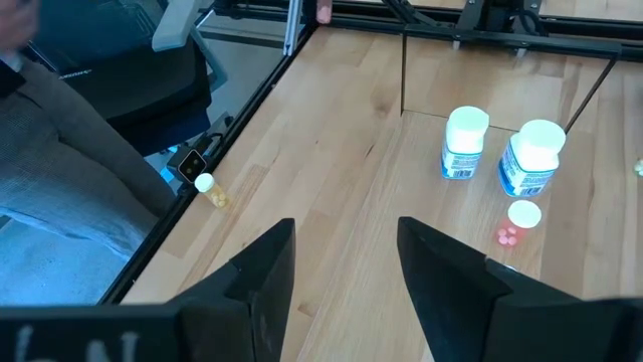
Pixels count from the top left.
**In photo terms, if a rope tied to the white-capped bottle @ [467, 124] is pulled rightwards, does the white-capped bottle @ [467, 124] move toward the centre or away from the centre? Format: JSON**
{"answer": "away from the centre"}

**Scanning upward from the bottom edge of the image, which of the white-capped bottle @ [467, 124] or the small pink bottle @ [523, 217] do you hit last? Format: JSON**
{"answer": "the white-capped bottle"}

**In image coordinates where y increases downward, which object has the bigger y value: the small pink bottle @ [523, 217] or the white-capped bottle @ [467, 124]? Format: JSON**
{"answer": "the small pink bottle"}

